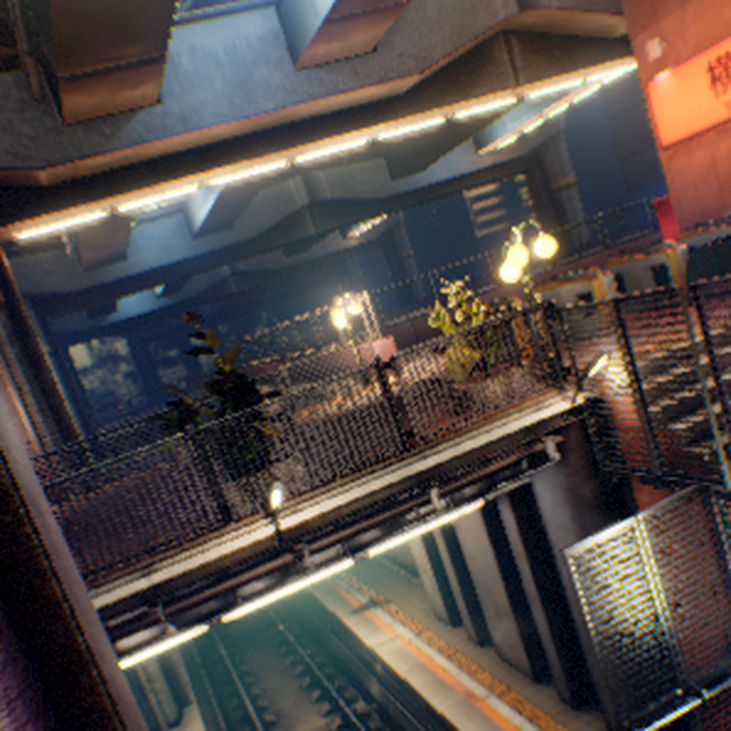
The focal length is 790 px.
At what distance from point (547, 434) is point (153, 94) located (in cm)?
1203

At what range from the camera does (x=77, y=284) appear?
3883 centimetres

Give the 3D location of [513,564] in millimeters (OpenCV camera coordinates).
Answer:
(2917, 3982, 14988)

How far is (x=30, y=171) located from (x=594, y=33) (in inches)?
624

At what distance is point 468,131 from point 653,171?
24.0m

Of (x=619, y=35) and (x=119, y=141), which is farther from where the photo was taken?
(x=619, y=35)

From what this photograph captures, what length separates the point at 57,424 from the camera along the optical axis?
1904 cm

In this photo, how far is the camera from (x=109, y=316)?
64210 mm

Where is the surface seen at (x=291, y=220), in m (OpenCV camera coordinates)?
(-3.87, -7.44, 43.74)

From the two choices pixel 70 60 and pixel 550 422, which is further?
pixel 70 60

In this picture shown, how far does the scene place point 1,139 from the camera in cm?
1768

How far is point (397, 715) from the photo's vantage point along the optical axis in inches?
702

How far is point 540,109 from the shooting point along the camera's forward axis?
39.1 metres

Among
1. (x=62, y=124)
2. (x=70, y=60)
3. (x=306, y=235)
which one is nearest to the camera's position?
(x=70, y=60)

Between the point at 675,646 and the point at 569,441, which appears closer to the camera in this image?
the point at 675,646

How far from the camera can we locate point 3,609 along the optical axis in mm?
5500

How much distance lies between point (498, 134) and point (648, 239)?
630 inches

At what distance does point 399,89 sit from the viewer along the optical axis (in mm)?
21498

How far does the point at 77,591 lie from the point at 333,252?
64.7 m

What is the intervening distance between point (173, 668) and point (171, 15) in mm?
14687

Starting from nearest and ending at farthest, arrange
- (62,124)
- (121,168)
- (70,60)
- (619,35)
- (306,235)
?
(70,60), (62,124), (121,168), (619,35), (306,235)

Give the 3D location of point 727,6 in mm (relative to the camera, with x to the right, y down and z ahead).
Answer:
(7629, -7382, 17310)

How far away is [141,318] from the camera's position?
2610 inches
